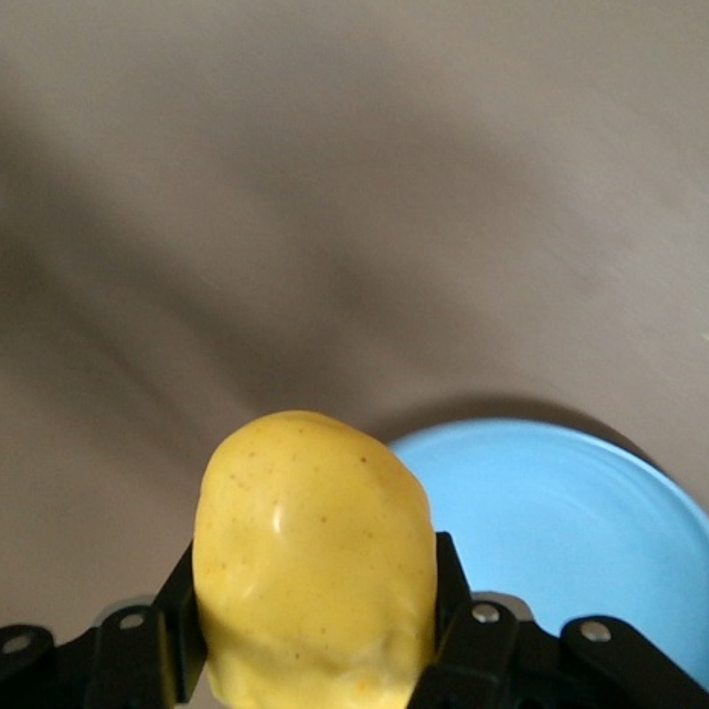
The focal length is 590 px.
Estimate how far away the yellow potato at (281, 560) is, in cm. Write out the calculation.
Actual size ≈ 5.3 cm
Opposite edges: (194, 560), (435, 560)
Size in pixels = 435 − 194 = 241 px
Depth = focal length × actual size ÷ size in pixels = 590 × 5.3 ÷ 241 = 13.0 cm
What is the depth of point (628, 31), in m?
0.231
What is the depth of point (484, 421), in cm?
27.5
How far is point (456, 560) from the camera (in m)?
0.140
